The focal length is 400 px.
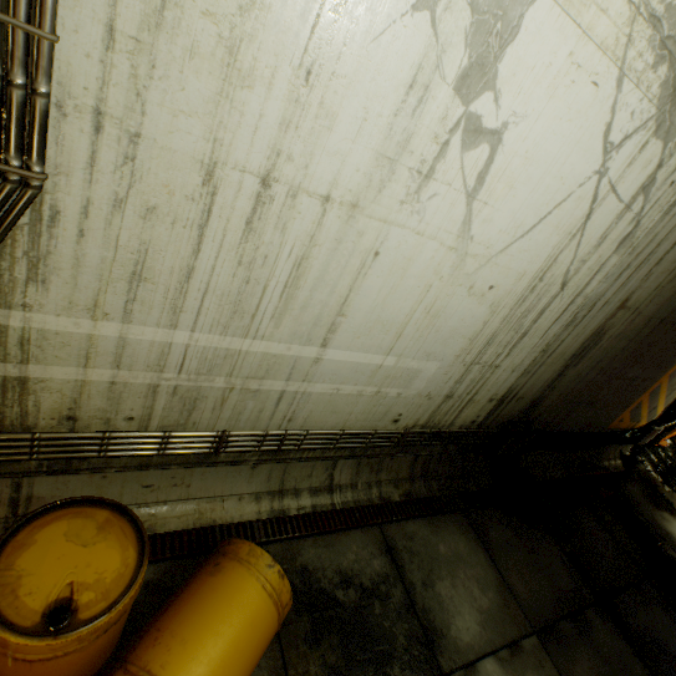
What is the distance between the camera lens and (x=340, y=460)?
4.88 m

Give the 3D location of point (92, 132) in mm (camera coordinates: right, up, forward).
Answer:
(-1224, 1033, 2011)

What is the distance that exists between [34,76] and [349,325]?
97.2 inches

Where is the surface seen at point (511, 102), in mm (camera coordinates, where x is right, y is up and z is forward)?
(1191, 1618, 2639)

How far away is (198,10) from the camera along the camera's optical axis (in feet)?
6.02

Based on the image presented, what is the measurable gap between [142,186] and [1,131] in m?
0.60

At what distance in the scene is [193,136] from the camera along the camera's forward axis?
85.1 inches

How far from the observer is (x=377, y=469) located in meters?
5.27

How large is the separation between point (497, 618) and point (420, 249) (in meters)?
4.27

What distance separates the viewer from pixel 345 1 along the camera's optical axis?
199 cm

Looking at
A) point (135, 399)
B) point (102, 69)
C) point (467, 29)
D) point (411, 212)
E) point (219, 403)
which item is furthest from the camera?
point (219, 403)

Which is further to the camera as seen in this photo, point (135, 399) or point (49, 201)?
point (135, 399)

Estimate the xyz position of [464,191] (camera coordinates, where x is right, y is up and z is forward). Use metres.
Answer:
(0.98, 1.13, 2.98)

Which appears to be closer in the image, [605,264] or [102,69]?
[102,69]

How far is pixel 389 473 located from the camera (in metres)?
5.38

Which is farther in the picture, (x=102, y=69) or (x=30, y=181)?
(x=30, y=181)

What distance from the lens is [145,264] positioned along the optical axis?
8.31 feet

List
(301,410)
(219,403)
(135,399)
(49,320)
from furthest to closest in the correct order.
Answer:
(301,410) > (219,403) > (135,399) > (49,320)

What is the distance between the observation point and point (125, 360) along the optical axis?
294 centimetres

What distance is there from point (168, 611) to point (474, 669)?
313cm

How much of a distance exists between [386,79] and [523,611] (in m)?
5.71

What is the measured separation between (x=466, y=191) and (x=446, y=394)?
8.40 feet

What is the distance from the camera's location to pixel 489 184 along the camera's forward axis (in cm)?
302
